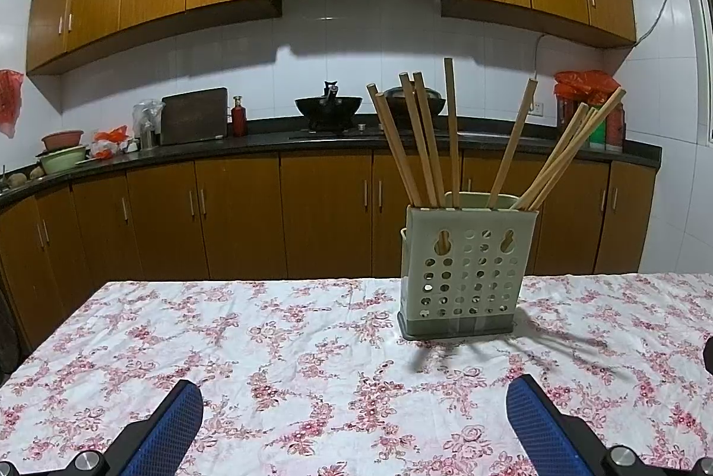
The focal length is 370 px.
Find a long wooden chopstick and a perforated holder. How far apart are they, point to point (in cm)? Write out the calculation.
Long wooden chopstick: at (377, 97), depth ≈ 25.0 cm
Perforated holder: at (463, 258), depth ≈ 34.7 cm
Offset across the image ≈ 14.6 cm
Depth offset = 34.7 - 25.0 = 9.7 cm
Distance = √(offset across the image² + depth offset²) = √(14.6² + 9.7²) = 17.5 cm
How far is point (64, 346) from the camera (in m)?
0.344
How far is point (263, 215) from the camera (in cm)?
152.8
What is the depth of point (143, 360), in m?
0.338
